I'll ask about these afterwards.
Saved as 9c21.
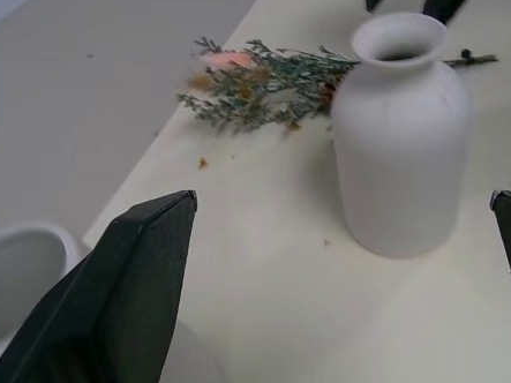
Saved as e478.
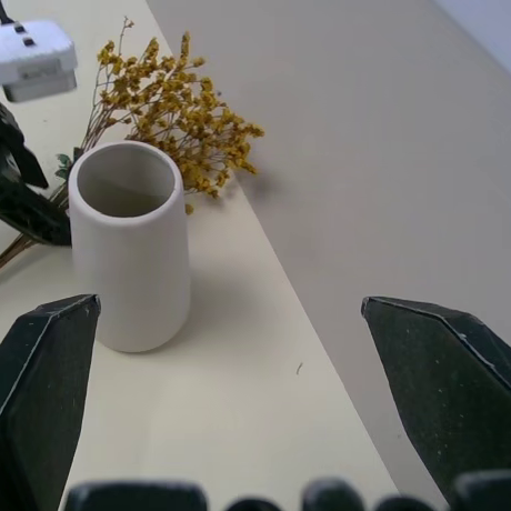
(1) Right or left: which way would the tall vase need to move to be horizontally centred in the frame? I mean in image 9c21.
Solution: left
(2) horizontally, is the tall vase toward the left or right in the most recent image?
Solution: left
